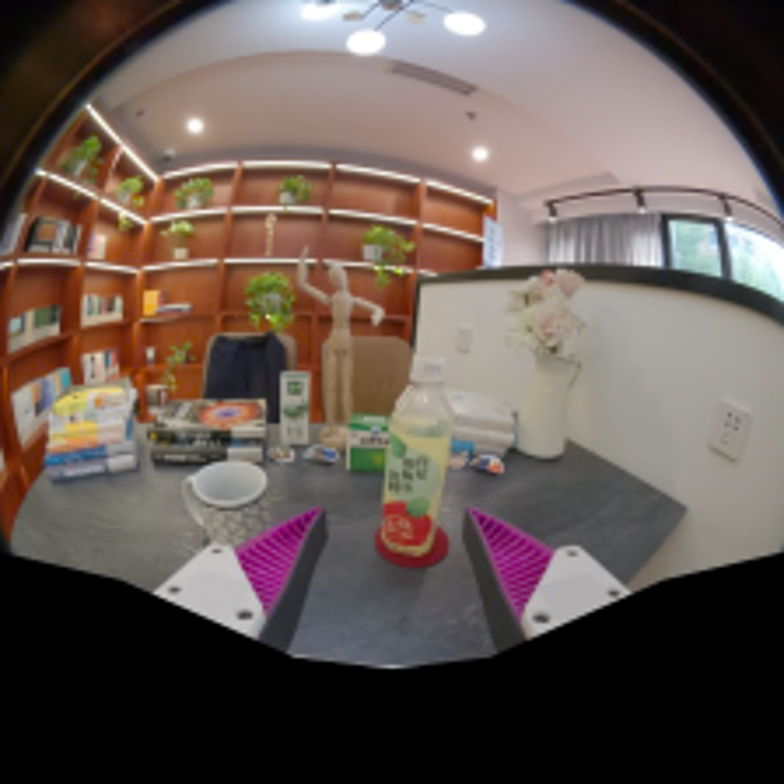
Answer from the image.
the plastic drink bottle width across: 5.3cm
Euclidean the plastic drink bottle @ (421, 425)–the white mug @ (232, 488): 19.7cm
